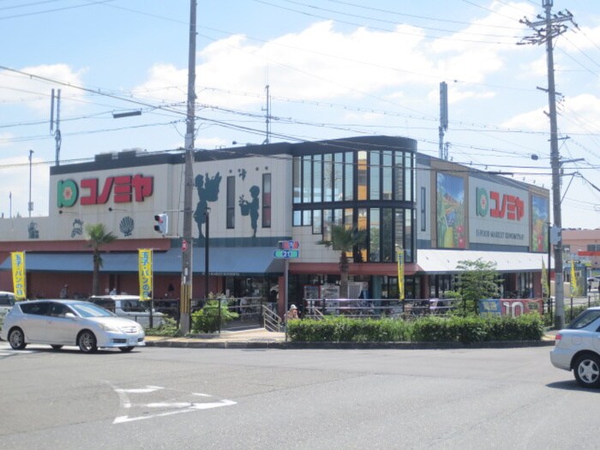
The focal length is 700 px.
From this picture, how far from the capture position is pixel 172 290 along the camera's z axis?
138 feet

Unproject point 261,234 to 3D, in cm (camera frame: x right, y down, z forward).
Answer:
(-211, 52, 3884)

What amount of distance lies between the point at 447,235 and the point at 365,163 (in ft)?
30.5

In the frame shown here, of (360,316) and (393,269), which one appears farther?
(393,269)

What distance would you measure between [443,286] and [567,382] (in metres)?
30.8

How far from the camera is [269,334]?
83.3 ft

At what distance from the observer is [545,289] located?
40031 millimetres

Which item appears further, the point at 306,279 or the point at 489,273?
the point at 306,279

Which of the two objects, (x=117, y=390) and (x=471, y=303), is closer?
(x=117, y=390)

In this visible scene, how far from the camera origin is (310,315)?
24984 mm

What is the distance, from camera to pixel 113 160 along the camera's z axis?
146ft

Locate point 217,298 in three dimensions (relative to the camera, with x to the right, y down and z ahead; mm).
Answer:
(-3064, 2730, 26016)

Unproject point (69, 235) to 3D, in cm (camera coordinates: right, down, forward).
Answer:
(-1534, 68, 4666)

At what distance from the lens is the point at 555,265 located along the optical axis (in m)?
28.2

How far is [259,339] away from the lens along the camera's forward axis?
23.4 metres

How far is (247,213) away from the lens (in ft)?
129

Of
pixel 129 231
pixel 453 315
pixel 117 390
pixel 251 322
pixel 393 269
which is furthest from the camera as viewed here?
pixel 129 231

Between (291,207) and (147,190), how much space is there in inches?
386

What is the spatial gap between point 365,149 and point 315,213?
171 inches

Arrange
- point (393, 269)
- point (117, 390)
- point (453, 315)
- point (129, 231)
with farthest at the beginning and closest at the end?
point (129, 231) > point (393, 269) > point (453, 315) > point (117, 390)

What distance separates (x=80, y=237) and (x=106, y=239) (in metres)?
4.61

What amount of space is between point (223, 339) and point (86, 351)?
19.1ft

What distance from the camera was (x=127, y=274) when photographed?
149 ft
